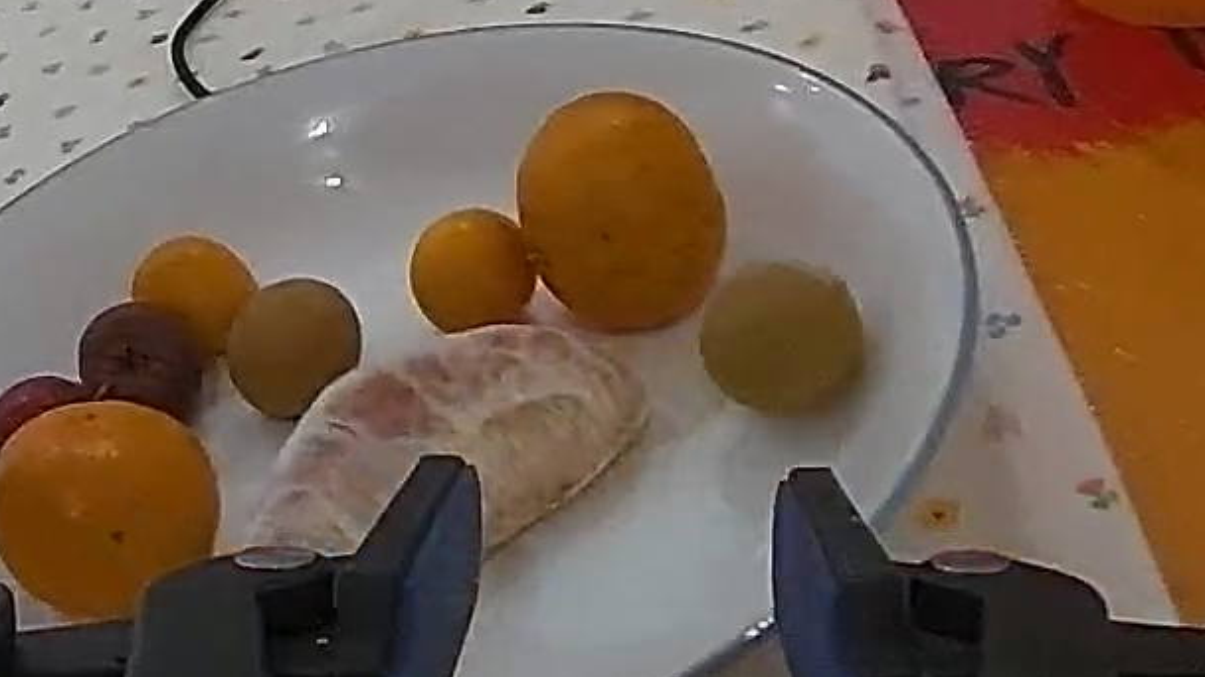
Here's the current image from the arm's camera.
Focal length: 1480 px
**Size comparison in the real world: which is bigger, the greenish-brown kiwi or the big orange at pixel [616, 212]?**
big orange

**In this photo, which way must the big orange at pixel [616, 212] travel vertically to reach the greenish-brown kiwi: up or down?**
down

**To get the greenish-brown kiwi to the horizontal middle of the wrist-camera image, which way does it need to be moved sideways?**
left

